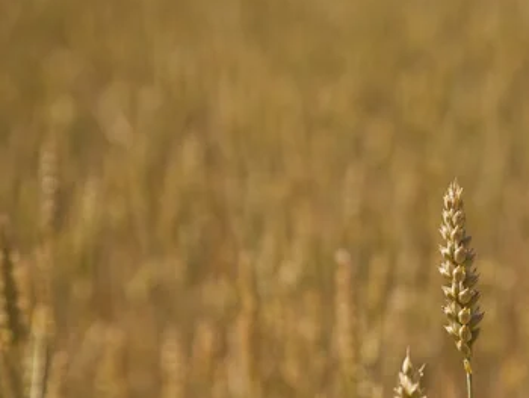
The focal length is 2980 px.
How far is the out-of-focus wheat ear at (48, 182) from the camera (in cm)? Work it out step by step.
Edge pixels: (47, 142), (50, 232)
Real span ≈ 5.0 cm
Apparent span = √((50 - 47)² + (232 - 142)²) = 90 px
Distance from the camera = focal length · real span / apparent span = 2980 · 5.0 / 90 = 165.6 cm
